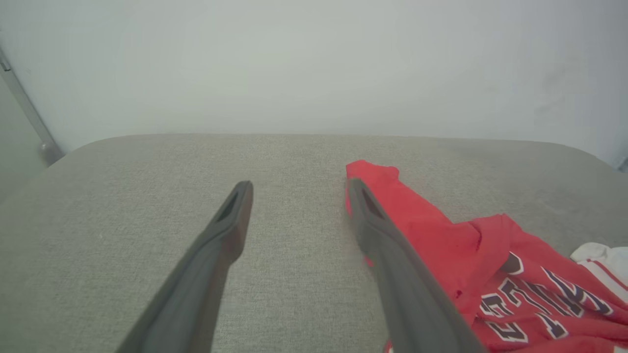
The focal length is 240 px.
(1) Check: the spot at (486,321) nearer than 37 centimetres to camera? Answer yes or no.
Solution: yes
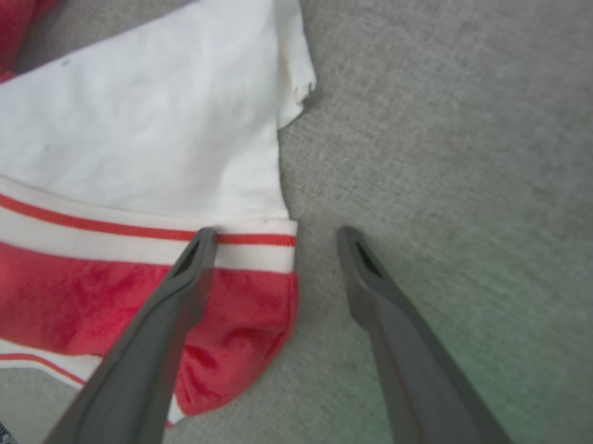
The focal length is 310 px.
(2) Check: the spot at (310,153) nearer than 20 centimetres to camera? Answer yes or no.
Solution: yes
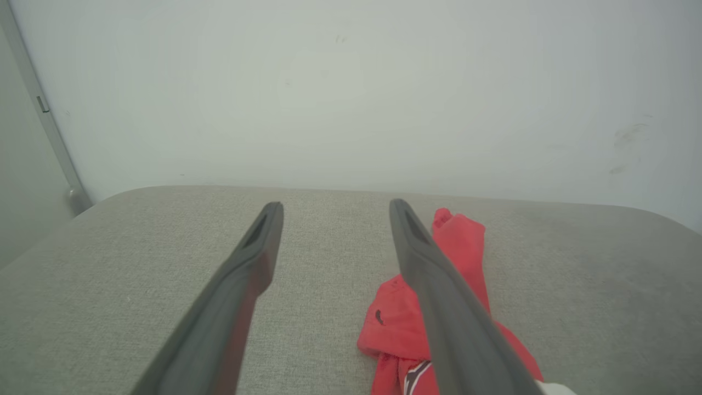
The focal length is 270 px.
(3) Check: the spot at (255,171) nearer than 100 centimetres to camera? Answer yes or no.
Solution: yes
